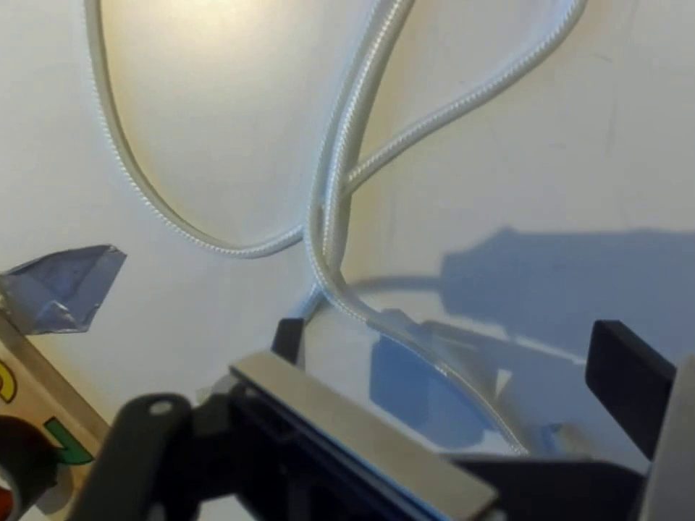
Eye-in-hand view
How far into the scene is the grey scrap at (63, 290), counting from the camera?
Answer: That's 246 mm.
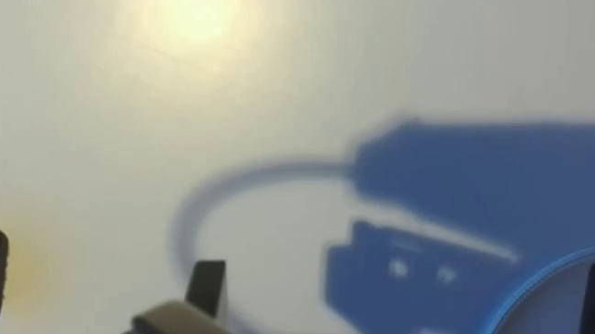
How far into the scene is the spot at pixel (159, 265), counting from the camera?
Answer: That's 364 mm.
